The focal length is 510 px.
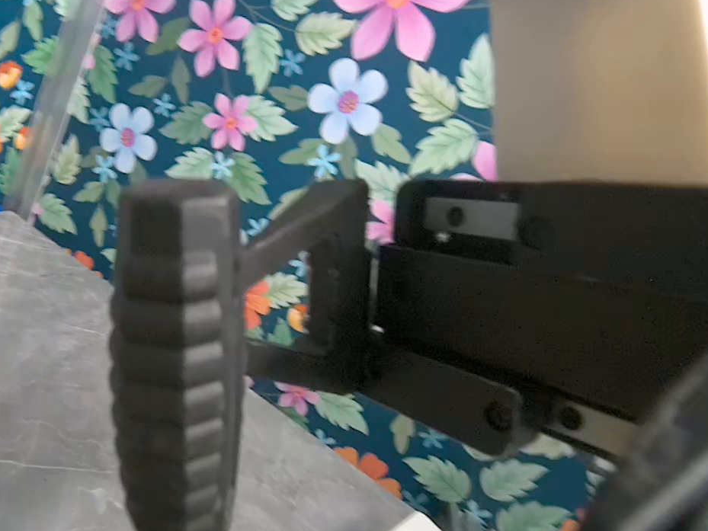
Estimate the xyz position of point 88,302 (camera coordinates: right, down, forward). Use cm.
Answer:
(-32.9, 4.2, 57.8)

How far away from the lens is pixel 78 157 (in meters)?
0.660

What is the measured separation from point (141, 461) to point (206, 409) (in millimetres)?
11

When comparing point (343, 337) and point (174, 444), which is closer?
point (174, 444)

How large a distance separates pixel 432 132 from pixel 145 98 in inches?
14.04

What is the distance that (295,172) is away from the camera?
63.4 cm

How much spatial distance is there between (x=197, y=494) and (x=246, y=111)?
0.618m

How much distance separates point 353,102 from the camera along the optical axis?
619 mm

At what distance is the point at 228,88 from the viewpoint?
24.81 inches

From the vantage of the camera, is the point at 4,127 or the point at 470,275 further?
the point at 4,127

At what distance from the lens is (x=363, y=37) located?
0.608m

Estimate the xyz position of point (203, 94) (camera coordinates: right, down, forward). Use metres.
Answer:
(-0.192, -0.204, 0.635)

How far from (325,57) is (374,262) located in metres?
0.494

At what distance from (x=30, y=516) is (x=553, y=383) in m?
0.332

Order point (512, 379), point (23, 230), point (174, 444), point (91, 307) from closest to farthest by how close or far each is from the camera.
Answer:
point (174, 444) < point (512, 379) < point (91, 307) < point (23, 230)

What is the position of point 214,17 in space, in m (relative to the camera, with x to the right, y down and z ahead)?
(-0.171, -0.284, 0.619)

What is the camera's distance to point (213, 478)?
0.205ft

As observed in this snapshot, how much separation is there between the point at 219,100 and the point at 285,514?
1.492ft

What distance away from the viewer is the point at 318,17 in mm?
608

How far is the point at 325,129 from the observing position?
62.6 centimetres

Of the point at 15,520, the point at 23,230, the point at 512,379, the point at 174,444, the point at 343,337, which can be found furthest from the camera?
the point at 23,230

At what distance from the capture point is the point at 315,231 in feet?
0.528

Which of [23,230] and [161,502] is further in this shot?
[23,230]
